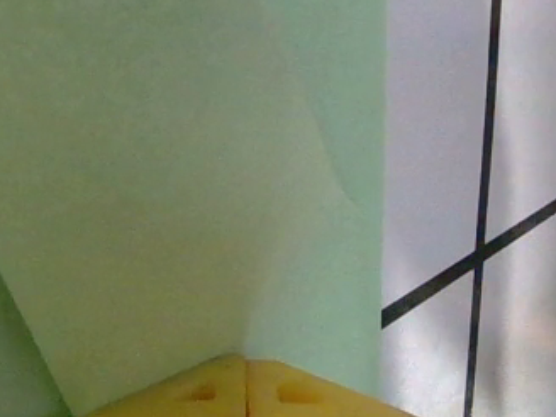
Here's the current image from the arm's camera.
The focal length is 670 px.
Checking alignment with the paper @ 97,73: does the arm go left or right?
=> left
